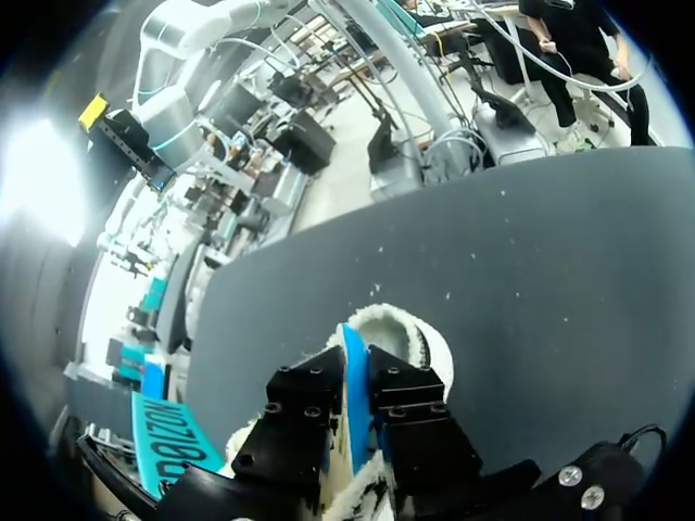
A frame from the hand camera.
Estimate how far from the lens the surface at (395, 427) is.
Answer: 6.0 cm
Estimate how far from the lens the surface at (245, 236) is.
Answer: 252.9 cm
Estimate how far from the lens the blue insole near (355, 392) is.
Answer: 8.7 cm
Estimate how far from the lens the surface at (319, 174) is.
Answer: 204.9 cm
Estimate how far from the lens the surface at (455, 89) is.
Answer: 143.2 cm
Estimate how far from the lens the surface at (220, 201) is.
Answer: 326.1 cm
